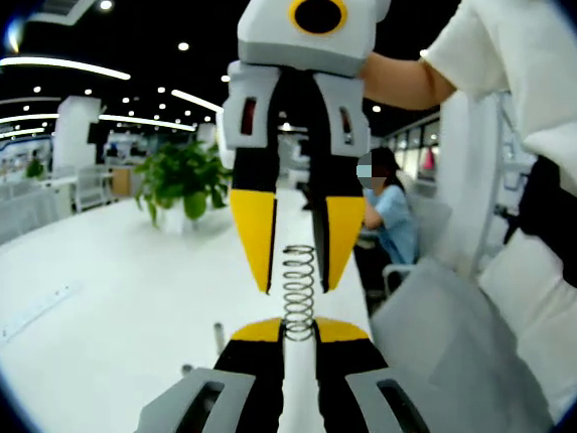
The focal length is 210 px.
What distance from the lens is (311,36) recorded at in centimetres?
8.4

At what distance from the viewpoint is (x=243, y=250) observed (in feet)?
1.926

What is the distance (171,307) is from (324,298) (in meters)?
0.295

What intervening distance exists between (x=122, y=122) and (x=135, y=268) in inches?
238.07

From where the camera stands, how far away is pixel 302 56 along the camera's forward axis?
9.9 cm

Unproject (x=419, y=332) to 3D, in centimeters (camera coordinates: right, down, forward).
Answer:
(18.8, 16.8, 23.2)

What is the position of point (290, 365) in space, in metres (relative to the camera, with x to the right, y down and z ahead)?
(0.001, 0.202, 0.240)

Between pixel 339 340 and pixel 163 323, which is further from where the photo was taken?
pixel 163 323

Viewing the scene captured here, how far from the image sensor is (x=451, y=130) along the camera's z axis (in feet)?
6.167

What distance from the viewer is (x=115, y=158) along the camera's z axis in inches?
152.19

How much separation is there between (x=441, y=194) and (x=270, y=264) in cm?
250.9

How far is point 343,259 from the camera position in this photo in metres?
0.100

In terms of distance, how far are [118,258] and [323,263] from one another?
56.2 cm

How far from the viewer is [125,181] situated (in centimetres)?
320.3

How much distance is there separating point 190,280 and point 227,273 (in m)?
0.087

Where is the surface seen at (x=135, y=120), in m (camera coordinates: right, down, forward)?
(-4.276, -2.678, 4.375)

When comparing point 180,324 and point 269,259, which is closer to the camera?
point 269,259

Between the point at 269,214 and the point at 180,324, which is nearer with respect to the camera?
the point at 269,214

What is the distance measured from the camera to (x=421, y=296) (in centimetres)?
26.8

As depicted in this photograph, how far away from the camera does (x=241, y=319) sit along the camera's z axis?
32.0 cm

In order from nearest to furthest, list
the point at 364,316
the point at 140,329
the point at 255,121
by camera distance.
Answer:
the point at 255,121 < the point at 140,329 < the point at 364,316

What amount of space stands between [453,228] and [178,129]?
21.283 ft

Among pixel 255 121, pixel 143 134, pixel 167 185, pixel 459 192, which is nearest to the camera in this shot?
pixel 255 121
